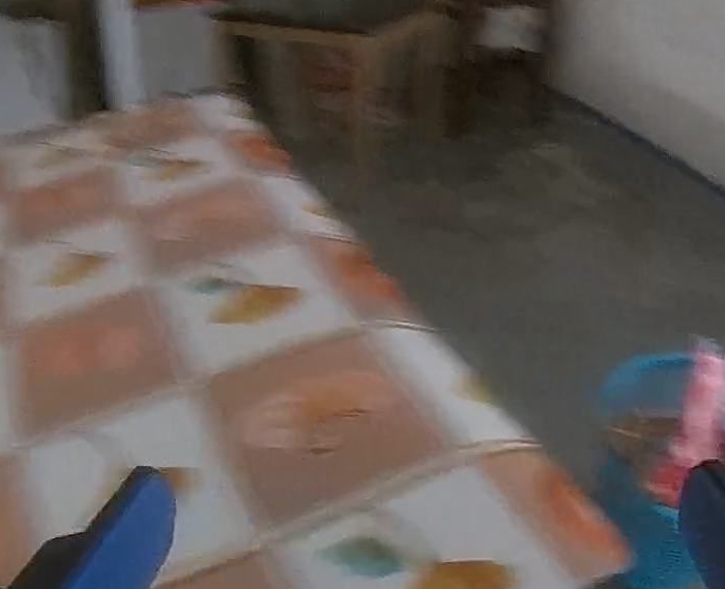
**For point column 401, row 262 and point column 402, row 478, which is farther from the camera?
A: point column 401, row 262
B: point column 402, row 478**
A

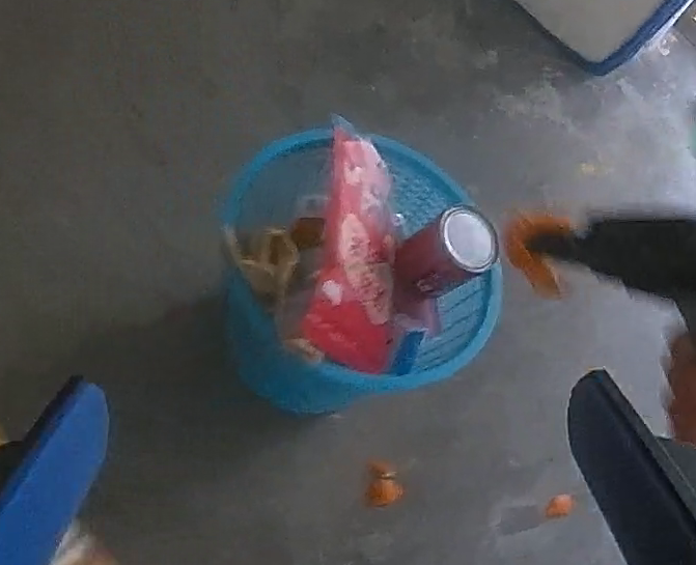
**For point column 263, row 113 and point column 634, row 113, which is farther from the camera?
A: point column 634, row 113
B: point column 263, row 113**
A

